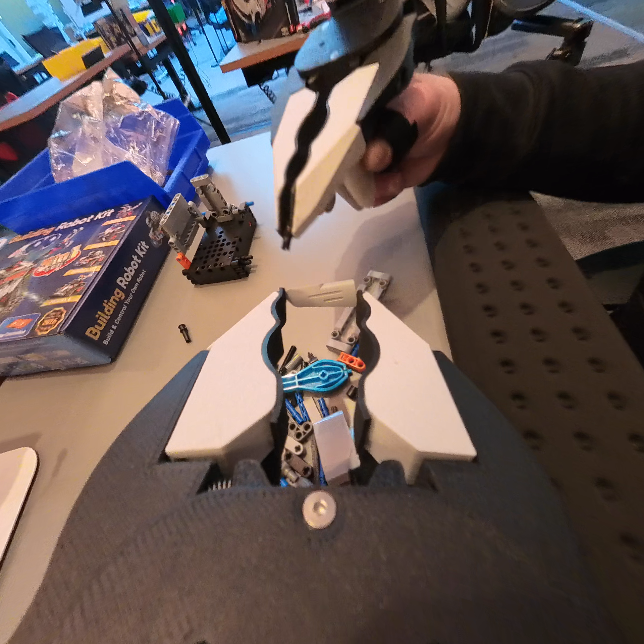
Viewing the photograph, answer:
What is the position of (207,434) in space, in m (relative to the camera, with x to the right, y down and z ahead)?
(-0.028, 0.028, 0.066)

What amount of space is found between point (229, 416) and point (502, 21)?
2173mm

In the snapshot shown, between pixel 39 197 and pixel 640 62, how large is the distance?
0.669 meters

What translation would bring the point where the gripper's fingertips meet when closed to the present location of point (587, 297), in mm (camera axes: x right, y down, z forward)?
(180, -1, 32)

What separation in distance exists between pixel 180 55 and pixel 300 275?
141.3 cm

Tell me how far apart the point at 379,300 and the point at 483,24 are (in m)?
1.959

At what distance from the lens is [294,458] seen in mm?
187

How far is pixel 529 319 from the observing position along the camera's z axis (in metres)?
0.185

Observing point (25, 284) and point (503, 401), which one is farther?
point (25, 284)

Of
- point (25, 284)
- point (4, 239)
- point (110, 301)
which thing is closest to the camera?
point (110, 301)

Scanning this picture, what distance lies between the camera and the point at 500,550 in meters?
0.044

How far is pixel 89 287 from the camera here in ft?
0.918

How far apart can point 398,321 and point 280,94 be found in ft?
0.612

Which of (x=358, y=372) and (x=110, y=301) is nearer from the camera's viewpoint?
(x=358, y=372)

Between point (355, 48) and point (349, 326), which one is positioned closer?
point (355, 48)

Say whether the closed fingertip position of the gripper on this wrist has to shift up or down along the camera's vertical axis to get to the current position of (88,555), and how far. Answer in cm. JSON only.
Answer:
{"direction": "down", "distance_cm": 5.6}

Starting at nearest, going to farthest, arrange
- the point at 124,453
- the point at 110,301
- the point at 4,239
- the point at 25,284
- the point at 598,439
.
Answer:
the point at 124,453 < the point at 598,439 < the point at 110,301 < the point at 25,284 < the point at 4,239

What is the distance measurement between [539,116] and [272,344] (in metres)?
0.280

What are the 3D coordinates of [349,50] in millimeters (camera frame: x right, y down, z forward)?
(16, -158, 157)

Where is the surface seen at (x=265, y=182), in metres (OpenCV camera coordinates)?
(-0.090, -0.222, 0.429)

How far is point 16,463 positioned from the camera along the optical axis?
25.0 cm

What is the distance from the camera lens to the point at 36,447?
0.259 m

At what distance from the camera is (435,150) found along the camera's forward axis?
0.215 meters

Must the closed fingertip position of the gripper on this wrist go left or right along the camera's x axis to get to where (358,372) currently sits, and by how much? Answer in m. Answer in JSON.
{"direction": "right", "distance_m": 0.029}

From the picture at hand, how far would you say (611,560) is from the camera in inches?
4.65

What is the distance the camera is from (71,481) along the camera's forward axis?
23.0 cm

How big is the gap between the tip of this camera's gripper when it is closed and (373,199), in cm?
8.9
